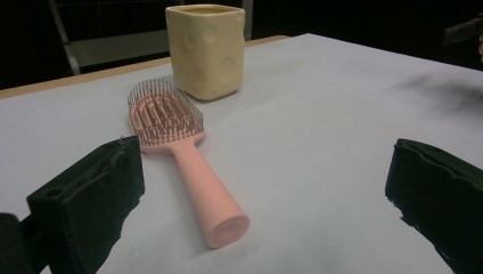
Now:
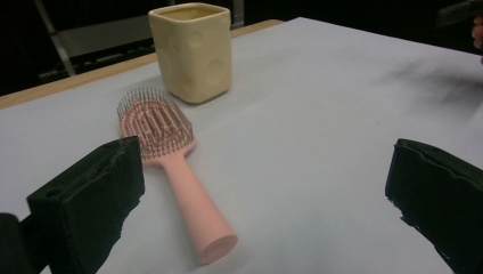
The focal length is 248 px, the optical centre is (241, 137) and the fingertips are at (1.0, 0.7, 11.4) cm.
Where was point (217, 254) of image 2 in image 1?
[227, 237]
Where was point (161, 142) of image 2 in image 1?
[170, 130]
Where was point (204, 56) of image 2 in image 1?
[218, 52]
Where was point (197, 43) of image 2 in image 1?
[212, 38]
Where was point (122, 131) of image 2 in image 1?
[131, 120]
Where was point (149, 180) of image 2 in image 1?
[157, 168]
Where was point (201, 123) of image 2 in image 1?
[210, 118]
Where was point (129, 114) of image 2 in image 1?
[139, 105]
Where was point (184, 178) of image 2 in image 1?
[194, 162]
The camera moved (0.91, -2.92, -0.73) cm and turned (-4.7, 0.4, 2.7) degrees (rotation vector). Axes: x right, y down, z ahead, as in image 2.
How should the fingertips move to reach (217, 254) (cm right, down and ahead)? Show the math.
Same point in image 1: (227, 237)
Lens distortion: small
Without the rotation = (227, 237) rotated by (4.7, -0.4, -2.7) degrees = (230, 215)
Shift in y = 215 - 254 = -39 px
Pixels from centre = 215 - 137 = 78 px
Depth = (focal length · move down - pixels from centre · move ahead) / shift = (248 · (-2.92) - 78 · (-0.73)) / (-39) = (-724.16 - (-56.94)) / (-39) = -667.22 / (-39) = 17.1 cm
Right of the camera = (x - centre x) · depth / focal length = (217 - 241) · 17.1 / 248 = -1.7 cm
Down from the camera = (y - centre y) · depth / focal length = (254 - 137) · 17.1 / 248 = 8.1 cm
Offset = (right, down, depth) - fingertips = (-1.7, 8.1, 17.1) - (1.0, 0.7, 11.4) = (-2.7, 7.4, 5.7) cm
Is that point where the fingertips would close? no
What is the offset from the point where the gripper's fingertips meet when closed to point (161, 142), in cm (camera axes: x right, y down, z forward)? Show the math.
Same point in image 1: (170, 130)
Lens distortion: small
Without the rotation = (170, 130) rotated by (4.7, -0.4, -2.7) degrees = (167, 113)
Shift in y = 113 - 142 = -29 px
Pixels from centre = 113 - 137 = -24 px
Depth = (focal length · move down - pixels from centre · move ahead) / shift = (248 · (-2.92) - (-24) · (-0.73)) / (-29) = (-724.16 - 17.52) / (-29) = -741.68 / (-29) = 25.6 cm
Right of the camera = (x - centre x) · depth / focal length = (161 - 241) · 25.6 / 248 = -8.3 cm
Down from the camera = (y - centre y) · depth / focal length = (142 - 137) · 25.6 / 248 = 0.5 cm
Offset = (right, down, depth) - fingertips = (-8.3, 0.5, 25.6) - (1.0, 0.7, 11.4) = (-9.3, -0.2, 14.2) cm
Is that point where the fingertips would close? no
